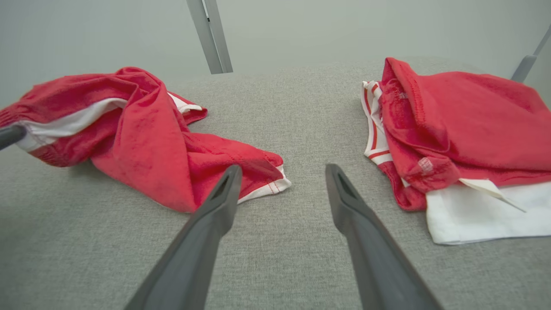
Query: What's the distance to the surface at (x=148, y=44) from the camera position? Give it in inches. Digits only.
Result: 25.0
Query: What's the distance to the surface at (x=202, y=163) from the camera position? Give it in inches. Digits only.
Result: 6.2
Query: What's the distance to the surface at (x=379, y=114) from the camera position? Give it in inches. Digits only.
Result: 8.9
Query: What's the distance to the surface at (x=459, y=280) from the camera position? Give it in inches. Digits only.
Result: 4.9
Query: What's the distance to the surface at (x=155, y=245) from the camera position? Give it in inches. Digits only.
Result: 6.1
